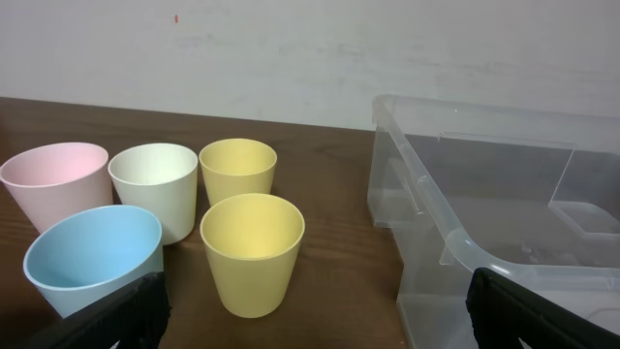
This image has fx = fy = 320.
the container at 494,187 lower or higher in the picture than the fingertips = Higher.
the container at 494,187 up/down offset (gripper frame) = 0.140 meters down.
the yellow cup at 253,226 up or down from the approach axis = Down.
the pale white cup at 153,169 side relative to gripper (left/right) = Left.
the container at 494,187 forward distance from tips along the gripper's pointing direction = 0.322 meters.
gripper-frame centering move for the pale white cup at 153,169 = 0.164 meters to the left; 0.065 meters down.
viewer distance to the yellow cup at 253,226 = 0.273 meters.
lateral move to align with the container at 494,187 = 0.260 meters to the right.
